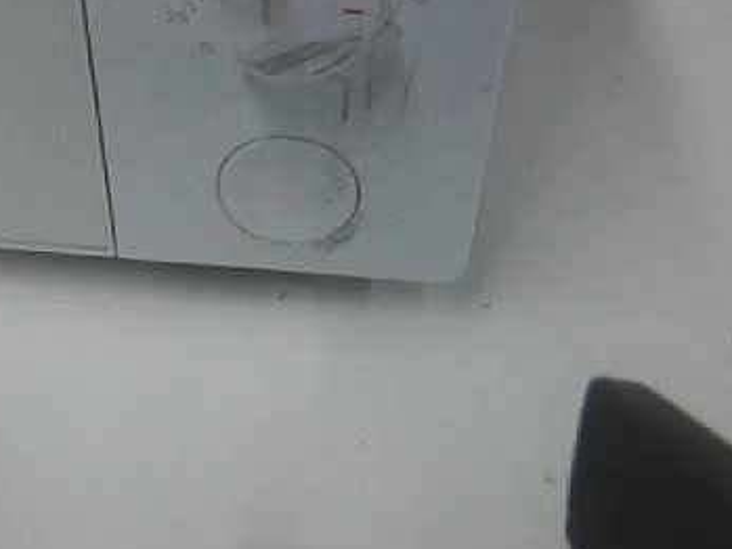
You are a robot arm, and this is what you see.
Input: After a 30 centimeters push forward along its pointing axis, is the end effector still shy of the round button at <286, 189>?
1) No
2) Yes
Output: 1
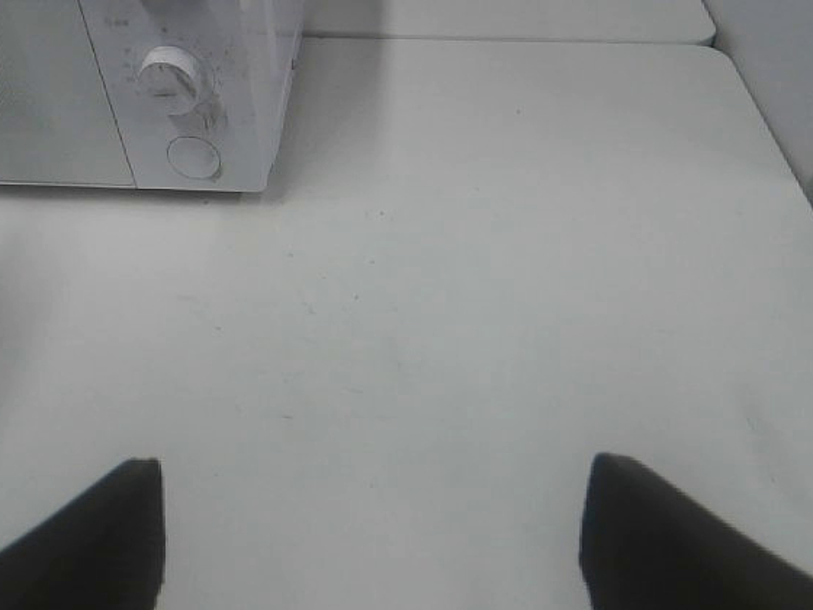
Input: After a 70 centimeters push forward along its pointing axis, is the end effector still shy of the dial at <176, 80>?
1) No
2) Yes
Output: 1
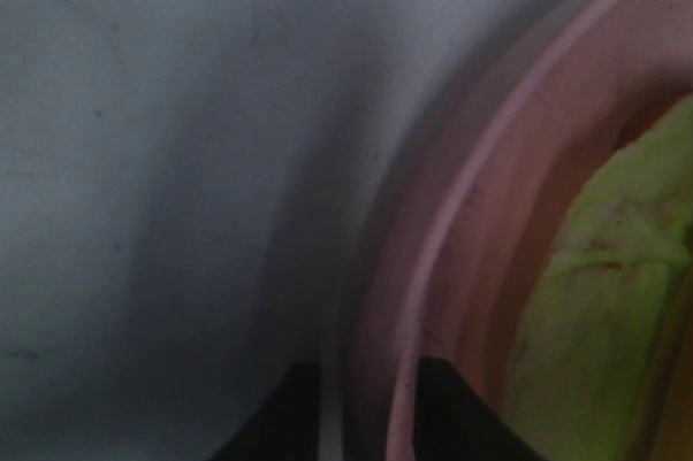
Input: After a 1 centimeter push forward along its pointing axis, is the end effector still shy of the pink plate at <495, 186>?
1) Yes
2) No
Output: 1
